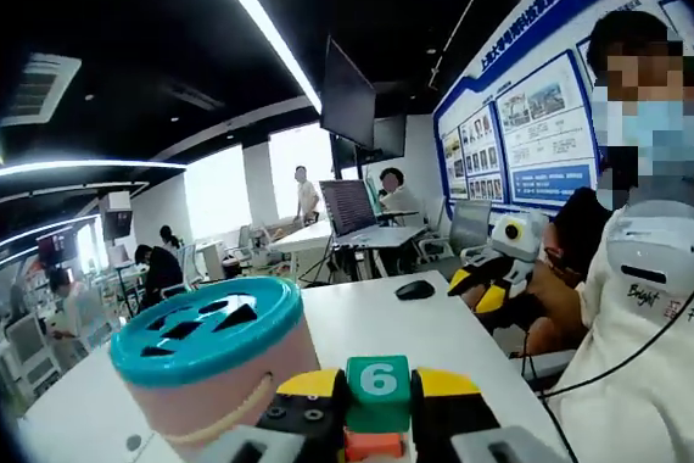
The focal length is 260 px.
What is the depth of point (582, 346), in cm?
29.6
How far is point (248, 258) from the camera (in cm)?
399.0
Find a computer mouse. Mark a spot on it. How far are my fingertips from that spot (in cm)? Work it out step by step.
Where the fingertips would meet: pixel (366, 356), depth ≈ 12.4 cm
Computer mouse: pixel (418, 290), depth ≈ 64.4 cm
Forward = object depth - fingertip depth = 64.4 - 12.4 = 52.0 cm
Right of the fingertips ≈ 12.1 cm
Down from the fingertips ≈ 3.4 cm
Straight-line distance = √(forward² + right² + down²) = √(52.0² + 12.1² + 3.4²) = 53.5 cm
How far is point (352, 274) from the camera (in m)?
1.149
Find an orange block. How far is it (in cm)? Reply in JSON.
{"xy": [361, 444], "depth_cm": 22.0}
